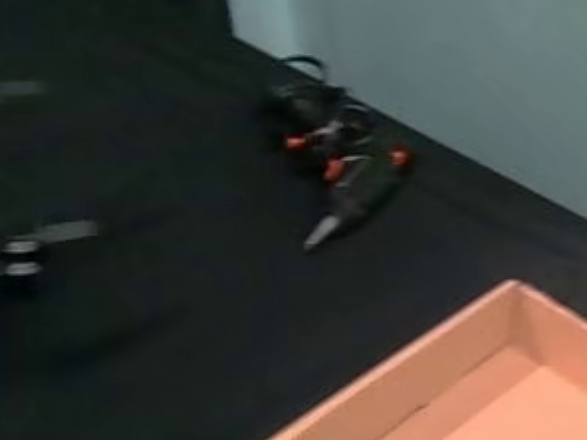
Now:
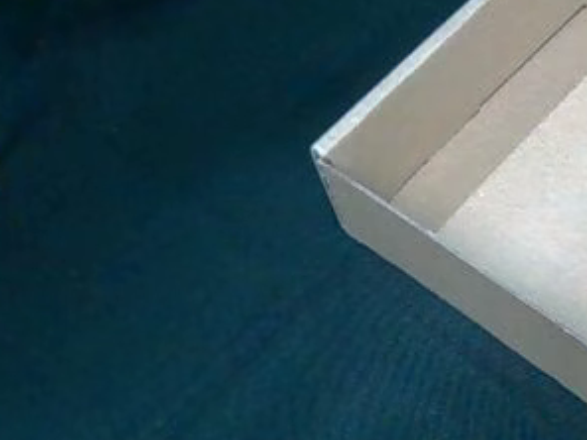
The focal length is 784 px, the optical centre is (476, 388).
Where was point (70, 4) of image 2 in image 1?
[11, 356]
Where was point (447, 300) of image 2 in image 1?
out of view
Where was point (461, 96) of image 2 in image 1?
out of view
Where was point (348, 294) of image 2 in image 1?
out of view
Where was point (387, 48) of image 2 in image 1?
[261, 421]
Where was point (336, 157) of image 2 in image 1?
out of view
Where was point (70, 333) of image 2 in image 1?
out of view
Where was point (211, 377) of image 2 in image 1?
out of view
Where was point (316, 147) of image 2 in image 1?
out of view
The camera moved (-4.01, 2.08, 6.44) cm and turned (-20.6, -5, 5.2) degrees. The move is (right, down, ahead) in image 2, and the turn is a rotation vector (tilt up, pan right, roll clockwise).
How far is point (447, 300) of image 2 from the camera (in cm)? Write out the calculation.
Same point in image 1: out of view, so can't triangulate
Depth ≈ 24.9 cm
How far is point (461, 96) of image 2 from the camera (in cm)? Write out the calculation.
Same point in image 1: out of view, so can't triangulate
Depth ≈ 26.6 cm
